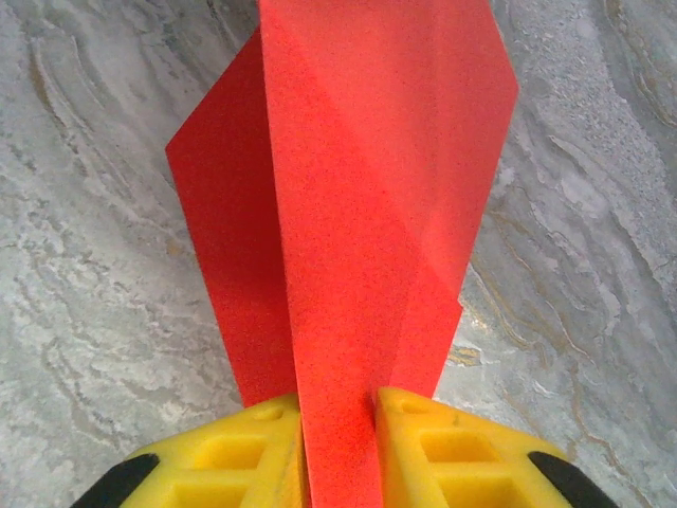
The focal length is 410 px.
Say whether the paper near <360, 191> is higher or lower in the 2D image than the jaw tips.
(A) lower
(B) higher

B

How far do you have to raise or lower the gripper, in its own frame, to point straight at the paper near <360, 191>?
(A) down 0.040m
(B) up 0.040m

B

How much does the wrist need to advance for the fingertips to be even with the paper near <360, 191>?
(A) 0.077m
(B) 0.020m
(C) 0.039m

C

